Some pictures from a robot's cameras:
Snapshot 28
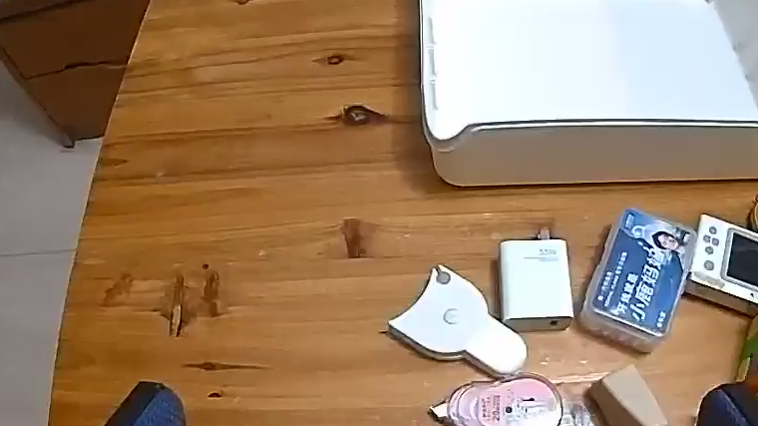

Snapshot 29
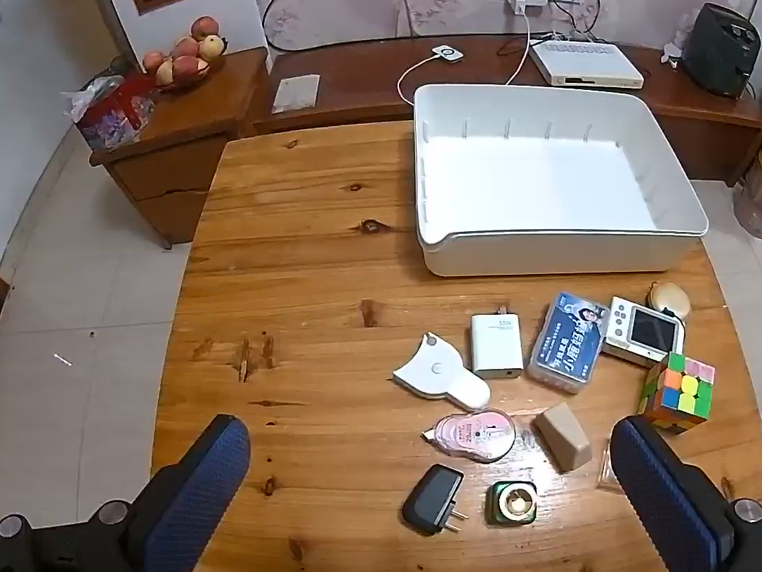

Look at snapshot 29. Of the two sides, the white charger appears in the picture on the right.
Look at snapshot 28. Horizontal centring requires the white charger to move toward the left.
